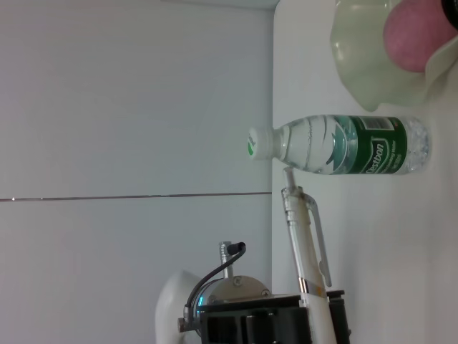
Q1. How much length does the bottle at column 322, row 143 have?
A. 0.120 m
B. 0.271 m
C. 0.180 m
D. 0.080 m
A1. C.

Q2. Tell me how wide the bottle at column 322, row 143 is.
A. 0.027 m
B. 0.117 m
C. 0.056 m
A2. C.

